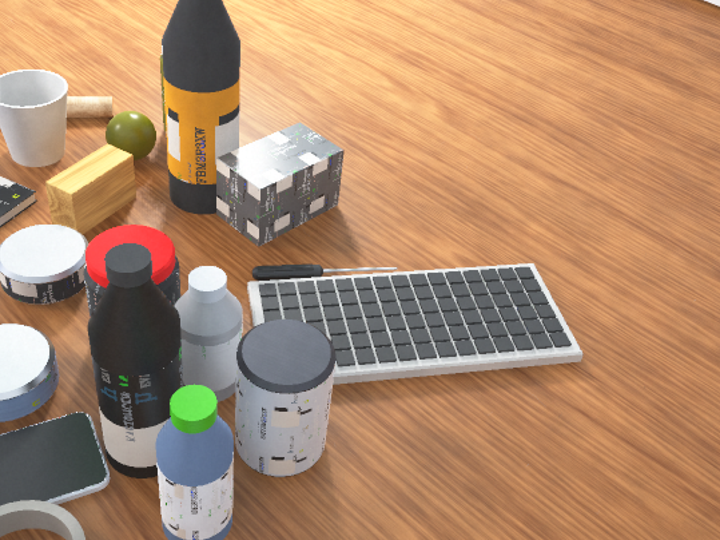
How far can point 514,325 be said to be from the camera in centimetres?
80.4

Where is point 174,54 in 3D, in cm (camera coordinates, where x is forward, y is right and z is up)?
(78.8, -17.6, 20.5)

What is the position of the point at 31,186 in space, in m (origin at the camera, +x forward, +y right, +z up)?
(0.912, -0.361, 0.092)

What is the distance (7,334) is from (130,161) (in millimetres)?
251

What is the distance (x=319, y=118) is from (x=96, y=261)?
470 mm

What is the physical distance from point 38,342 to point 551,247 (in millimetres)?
539

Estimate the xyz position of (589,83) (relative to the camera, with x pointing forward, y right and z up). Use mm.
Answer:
(1231, 338, 274)

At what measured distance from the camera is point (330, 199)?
0.927 metres

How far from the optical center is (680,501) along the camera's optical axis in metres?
0.693

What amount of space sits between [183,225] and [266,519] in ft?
1.194

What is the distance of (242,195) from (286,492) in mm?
324

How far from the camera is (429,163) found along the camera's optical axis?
102.8cm

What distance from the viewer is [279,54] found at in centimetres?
120.0

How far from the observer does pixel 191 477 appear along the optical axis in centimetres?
55.3

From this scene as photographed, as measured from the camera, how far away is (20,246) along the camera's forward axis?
2.579 feet

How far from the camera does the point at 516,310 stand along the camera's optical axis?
824 millimetres

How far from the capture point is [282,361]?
2.013 ft
